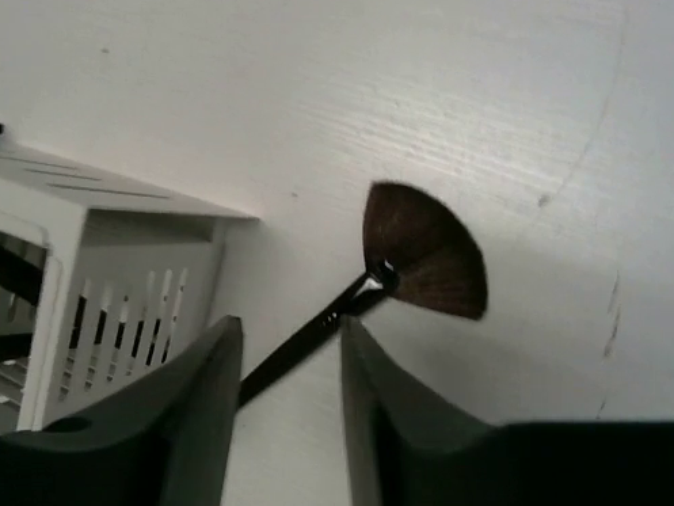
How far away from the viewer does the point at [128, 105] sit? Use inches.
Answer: 12.3 inches.
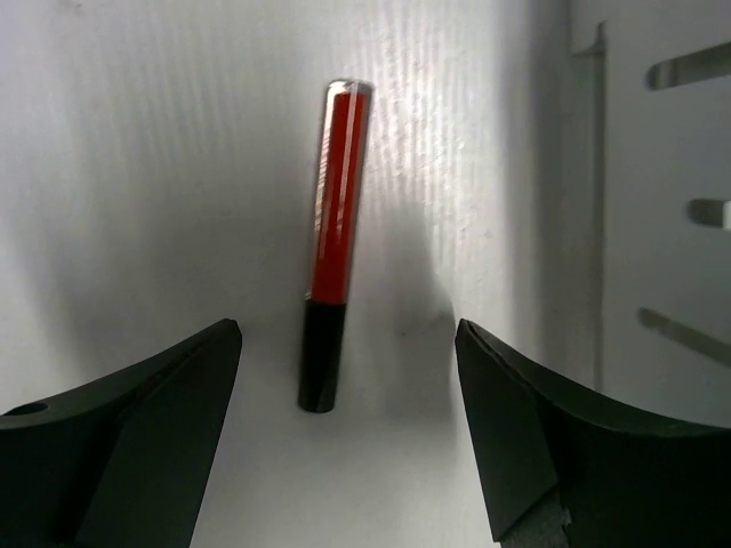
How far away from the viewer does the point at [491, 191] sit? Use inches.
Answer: 5.8 inches.
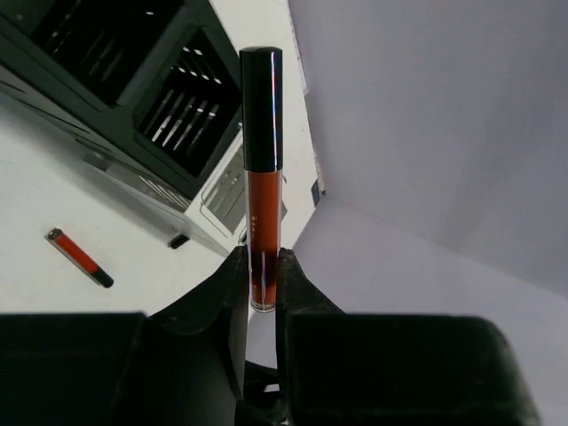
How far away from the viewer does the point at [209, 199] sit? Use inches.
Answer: 11.5 inches.
